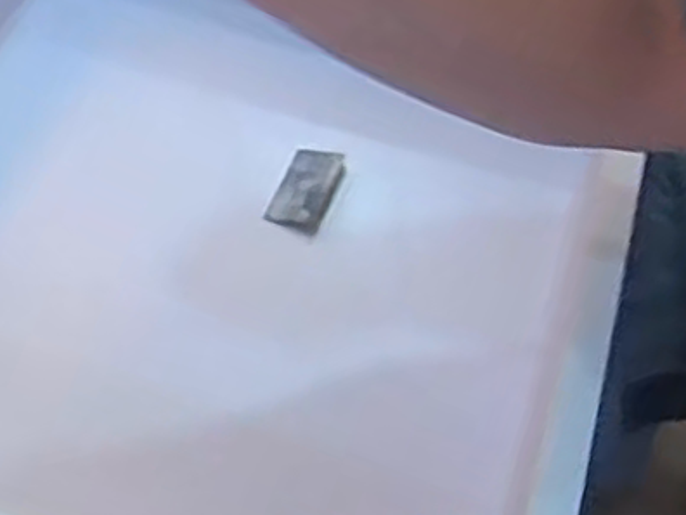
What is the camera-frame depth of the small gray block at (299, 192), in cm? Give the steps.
Edges: (326, 151), (287, 228)
Real size across the line of sight ≈ 5.5 cm
Size in pixels = √((326 − 287)² + (228 − 151)²) = 86 px
Focal length ≈ 1040 px
Depth = focal length × real size / size in pixels = 1040 × 5.5 / 86 = 66.5 cm
